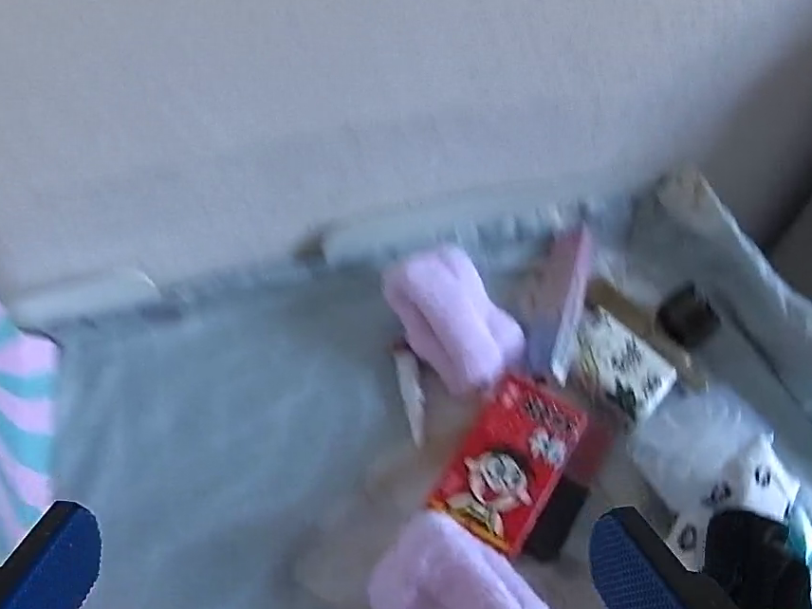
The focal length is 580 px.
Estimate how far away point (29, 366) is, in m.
0.32
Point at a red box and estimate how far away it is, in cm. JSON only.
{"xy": [496, 488], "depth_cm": 28.7}
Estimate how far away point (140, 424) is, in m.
0.33
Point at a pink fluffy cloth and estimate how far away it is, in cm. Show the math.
Position in the image: (459, 333)
Opposite edges: (410, 348), (486, 292)
Size in the image = √((486 - 410)² + (348 - 292)²) = 94 px
Actual size ≈ 5.6 cm
Distance from the camera = focal length · actual size / size in the image = 580 · 5.6 / 94 = 34.6 cm
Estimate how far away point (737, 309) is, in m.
0.34
